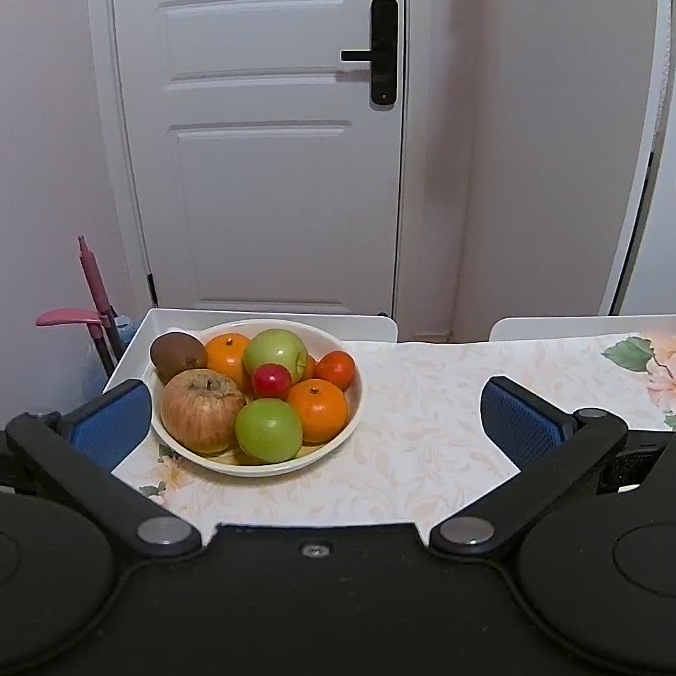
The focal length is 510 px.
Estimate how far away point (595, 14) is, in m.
0.553
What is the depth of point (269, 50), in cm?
122.8
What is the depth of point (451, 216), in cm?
142.3
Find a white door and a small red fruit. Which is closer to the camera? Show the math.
White door: pixel (268, 66), depth ≈ 124.7 cm
Small red fruit: pixel (272, 380), depth ≈ 39.7 cm
Depths: 39.7 < 124.7
Closer to the camera: small red fruit
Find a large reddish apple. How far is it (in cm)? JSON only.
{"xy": [203, 409], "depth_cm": 38.3}
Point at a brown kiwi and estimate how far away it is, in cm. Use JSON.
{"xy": [177, 354], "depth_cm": 43.5}
